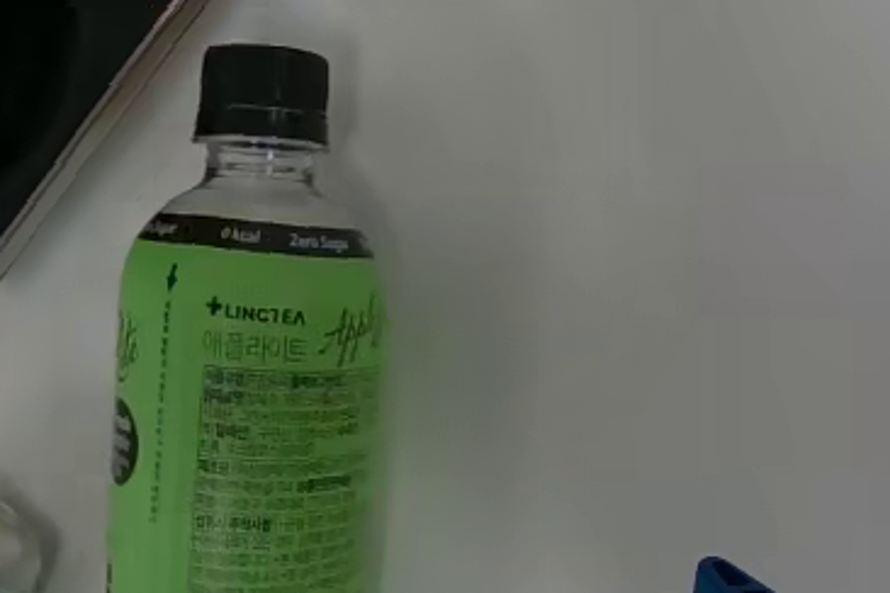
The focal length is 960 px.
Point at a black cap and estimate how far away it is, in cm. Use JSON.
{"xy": [237, 88], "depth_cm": 21.3}
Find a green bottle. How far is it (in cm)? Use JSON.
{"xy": [249, 348], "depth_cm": 20.0}
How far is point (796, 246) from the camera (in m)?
0.207
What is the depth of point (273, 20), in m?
0.259
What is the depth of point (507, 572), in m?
0.241
